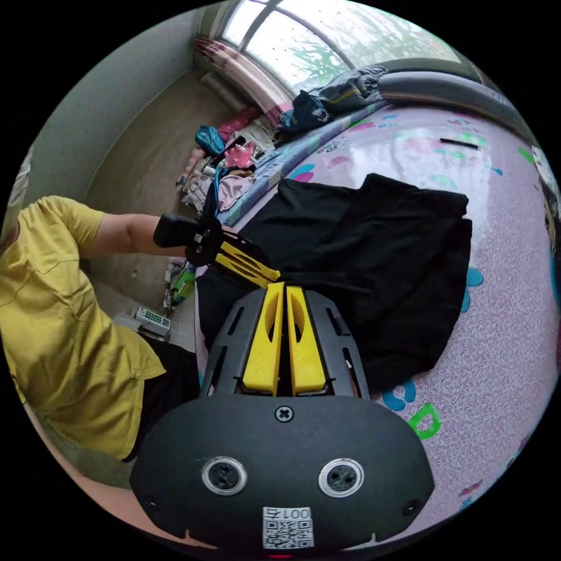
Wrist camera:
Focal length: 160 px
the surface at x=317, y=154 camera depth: 60.6 cm.
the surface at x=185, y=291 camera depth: 237.5 cm.
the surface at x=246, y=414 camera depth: 4.3 cm.
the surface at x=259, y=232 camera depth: 52.9 cm.
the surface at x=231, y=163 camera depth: 118.0 cm.
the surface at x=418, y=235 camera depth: 19.4 cm.
